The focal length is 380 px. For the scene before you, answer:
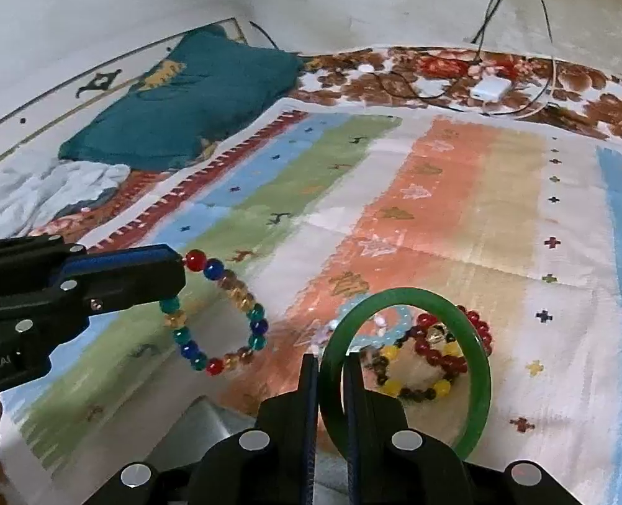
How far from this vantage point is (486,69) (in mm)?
830

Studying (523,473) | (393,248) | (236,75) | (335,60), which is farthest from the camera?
(335,60)

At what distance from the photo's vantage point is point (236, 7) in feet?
3.730

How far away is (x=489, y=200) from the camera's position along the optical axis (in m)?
0.455

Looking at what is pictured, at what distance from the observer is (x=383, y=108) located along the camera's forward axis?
0.778 metres

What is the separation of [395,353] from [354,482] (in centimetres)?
24.5

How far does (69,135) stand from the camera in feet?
2.574

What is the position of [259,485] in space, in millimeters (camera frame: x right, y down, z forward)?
(-11, 47, 66)

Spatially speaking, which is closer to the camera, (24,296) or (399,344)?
(24,296)

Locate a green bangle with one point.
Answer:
(480,367)

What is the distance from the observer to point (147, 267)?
14.3cm

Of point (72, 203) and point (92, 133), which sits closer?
point (72, 203)

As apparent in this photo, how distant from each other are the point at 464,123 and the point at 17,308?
720mm

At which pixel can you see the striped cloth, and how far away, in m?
(524, 218), 0.416 m

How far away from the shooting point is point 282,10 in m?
1.098

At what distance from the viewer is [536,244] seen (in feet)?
1.226

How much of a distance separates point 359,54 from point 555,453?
1104 millimetres

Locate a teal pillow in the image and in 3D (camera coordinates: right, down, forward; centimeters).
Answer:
[189, 100], at (-27.5, -34.4, 78.2)

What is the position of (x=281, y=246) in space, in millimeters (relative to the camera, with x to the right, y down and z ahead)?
(-35, -7, 448)

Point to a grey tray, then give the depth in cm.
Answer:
(213, 429), 22.7 cm

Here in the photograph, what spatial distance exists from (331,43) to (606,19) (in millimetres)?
832

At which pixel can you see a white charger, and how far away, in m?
(490, 90), 0.758 m
